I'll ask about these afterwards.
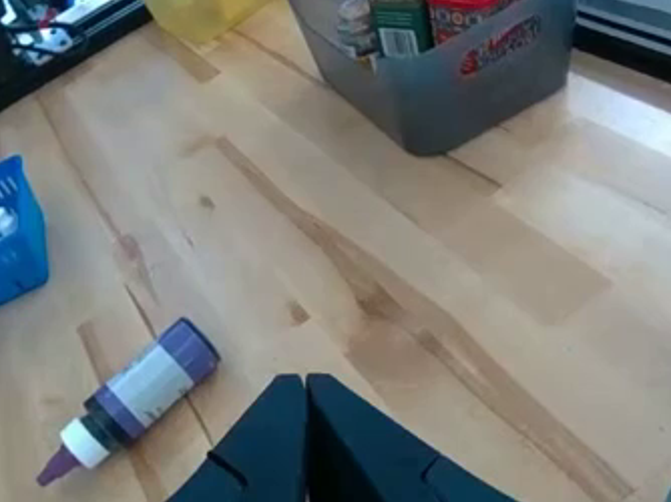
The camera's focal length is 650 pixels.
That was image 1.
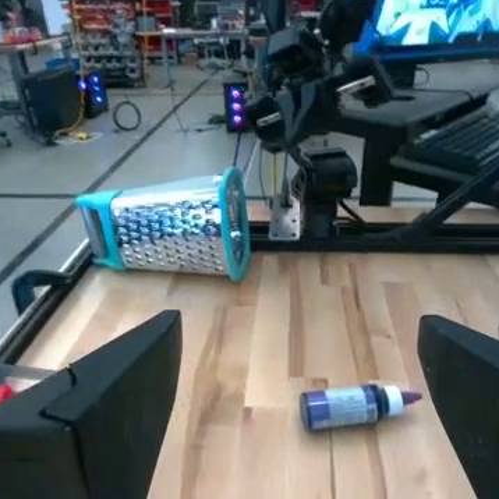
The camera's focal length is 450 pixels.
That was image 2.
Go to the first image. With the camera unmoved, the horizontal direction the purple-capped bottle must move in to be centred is right.
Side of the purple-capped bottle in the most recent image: right.
